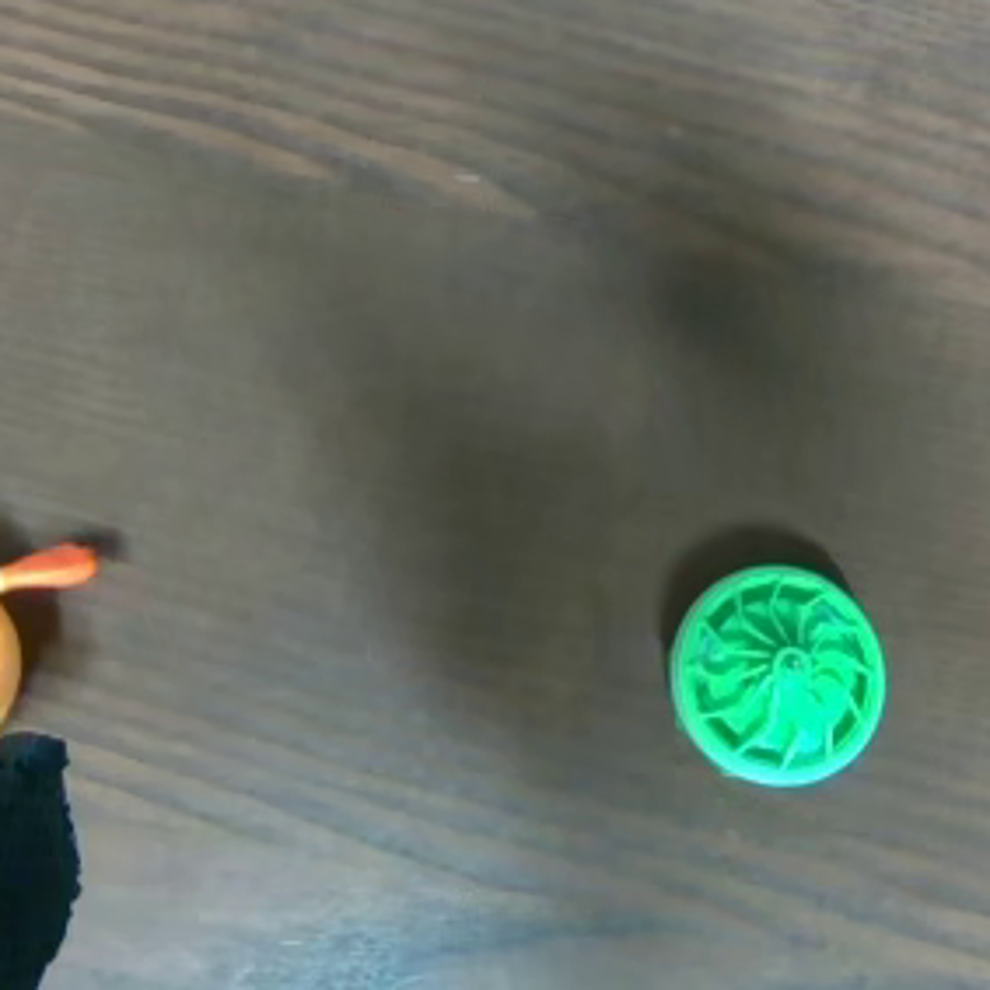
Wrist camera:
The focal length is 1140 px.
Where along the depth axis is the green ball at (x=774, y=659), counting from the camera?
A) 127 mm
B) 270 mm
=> B) 270 mm
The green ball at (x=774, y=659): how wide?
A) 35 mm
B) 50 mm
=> B) 50 mm
